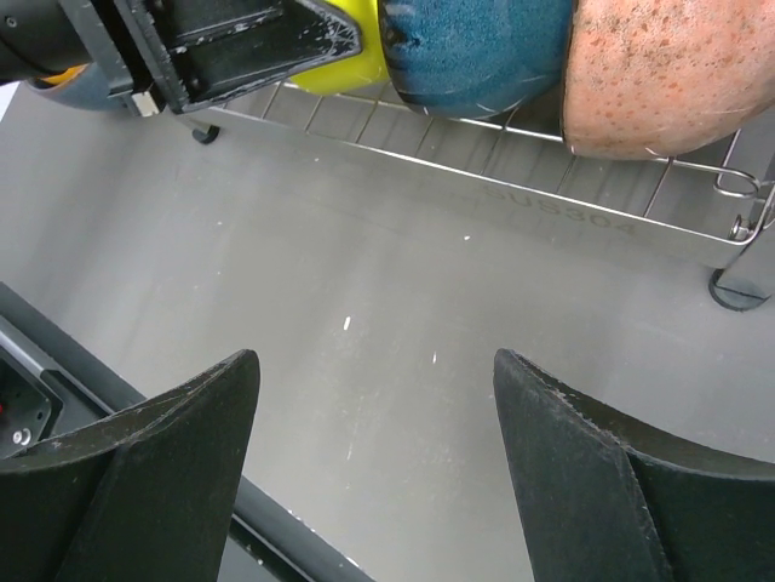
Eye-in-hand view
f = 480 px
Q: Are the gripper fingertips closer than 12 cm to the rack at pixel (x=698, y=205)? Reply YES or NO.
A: NO
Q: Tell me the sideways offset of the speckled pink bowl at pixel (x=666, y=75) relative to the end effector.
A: 8.0 cm right
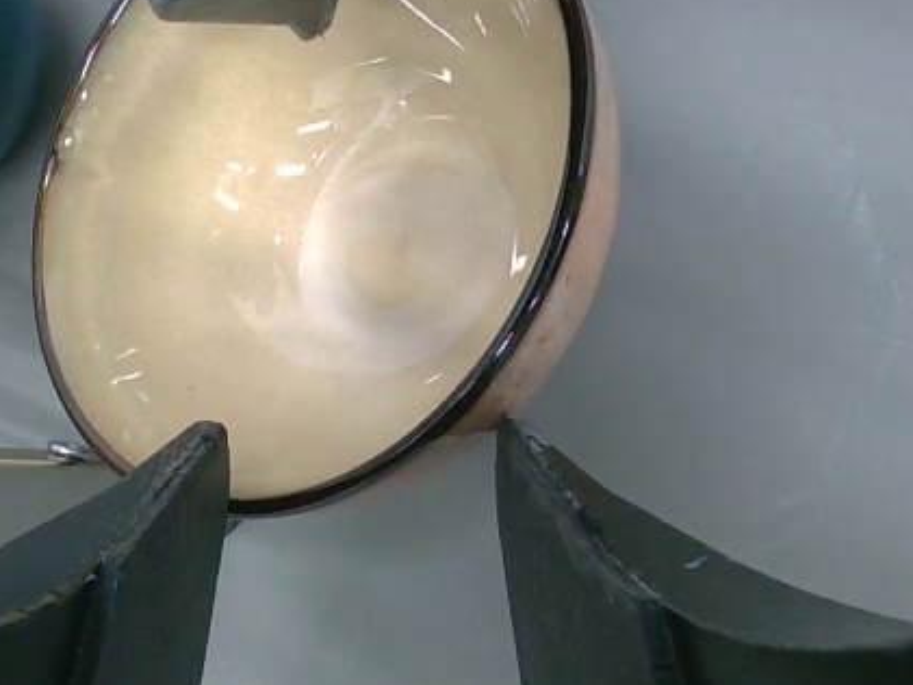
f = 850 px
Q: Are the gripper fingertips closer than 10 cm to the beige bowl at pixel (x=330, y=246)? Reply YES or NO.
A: YES
